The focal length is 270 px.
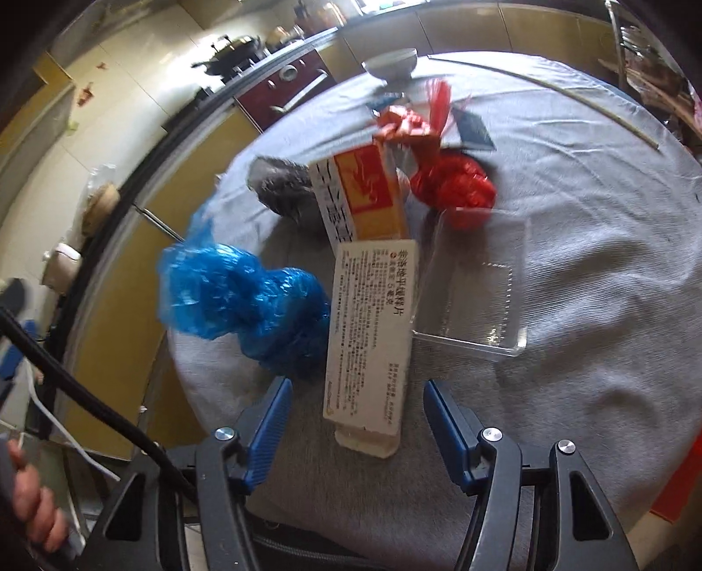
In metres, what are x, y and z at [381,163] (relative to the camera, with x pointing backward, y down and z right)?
(-0.140, -0.085, 0.015)

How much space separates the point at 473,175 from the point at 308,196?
0.135 m

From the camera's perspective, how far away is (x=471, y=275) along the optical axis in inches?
6.89

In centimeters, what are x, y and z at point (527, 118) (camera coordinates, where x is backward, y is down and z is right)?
(-21.6, -23.3, 21.0)

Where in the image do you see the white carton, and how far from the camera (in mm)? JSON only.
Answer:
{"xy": [372, 333], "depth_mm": 142}

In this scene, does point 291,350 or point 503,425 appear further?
point 291,350

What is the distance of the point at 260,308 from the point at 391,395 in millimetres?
90

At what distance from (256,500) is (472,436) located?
0.188 metres

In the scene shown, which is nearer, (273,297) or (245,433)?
(245,433)

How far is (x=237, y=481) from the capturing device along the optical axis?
5.9 centimetres

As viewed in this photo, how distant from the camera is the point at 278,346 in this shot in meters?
0.171

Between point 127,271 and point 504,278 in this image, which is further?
point 127,271

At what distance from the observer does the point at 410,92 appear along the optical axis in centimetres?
34.7

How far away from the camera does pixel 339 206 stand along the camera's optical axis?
0.160 meters

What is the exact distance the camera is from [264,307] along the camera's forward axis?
0.154 metres

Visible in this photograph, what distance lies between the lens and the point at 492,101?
10.02 inches

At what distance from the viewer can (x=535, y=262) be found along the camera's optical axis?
0.513 ft

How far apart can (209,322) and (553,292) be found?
0.214 m

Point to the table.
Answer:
[592,262]
